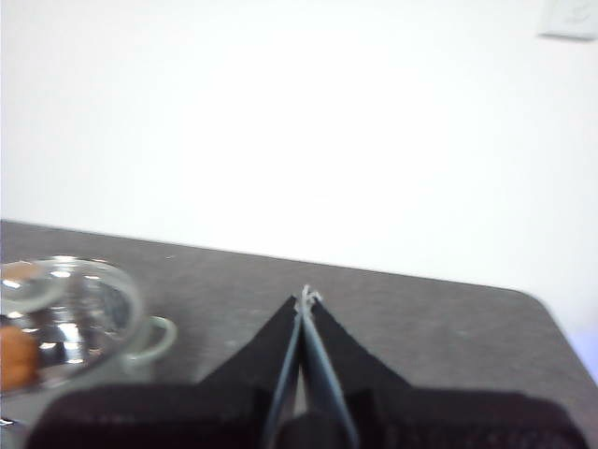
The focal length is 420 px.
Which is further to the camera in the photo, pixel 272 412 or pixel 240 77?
pixel 240 77

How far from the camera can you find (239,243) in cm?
88.3

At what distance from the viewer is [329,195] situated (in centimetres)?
80.8

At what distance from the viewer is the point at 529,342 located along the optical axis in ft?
2.287

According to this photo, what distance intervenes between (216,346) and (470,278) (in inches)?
20.24

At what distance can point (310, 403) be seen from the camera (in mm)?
110

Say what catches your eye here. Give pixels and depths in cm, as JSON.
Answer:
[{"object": "lid", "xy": [70, 303], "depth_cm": 52.7}, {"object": "potato", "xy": [14, 355], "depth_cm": 42.9}]

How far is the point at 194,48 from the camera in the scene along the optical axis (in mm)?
727

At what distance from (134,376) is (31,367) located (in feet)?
0.352

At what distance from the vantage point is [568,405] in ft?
1.904

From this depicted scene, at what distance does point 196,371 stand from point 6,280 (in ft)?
0.852

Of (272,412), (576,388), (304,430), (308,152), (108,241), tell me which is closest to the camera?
(272,412)

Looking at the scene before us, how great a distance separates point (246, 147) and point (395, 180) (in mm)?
284

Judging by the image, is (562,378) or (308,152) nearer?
(562,378)

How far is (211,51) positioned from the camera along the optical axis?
0.725m

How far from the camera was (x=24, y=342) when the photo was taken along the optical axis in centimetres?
44.0

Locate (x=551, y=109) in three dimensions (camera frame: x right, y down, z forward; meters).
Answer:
(0.397, -0.183, 0.686)

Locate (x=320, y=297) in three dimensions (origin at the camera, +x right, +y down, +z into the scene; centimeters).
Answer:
(2.5, 13.6, 76.3)
